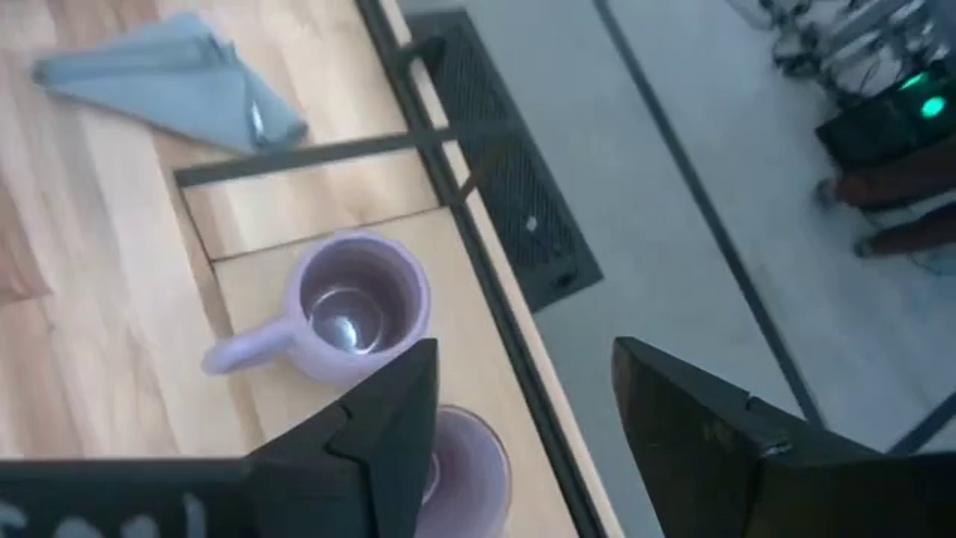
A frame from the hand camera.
> Hey, is the grey wedge-shaped cloth at [168, 75] within 12 inches of your fingertips right now?
No.
> Hey, is the lilac mug at [350, 322] within 22 inches of your fingertips right now?
Yes.
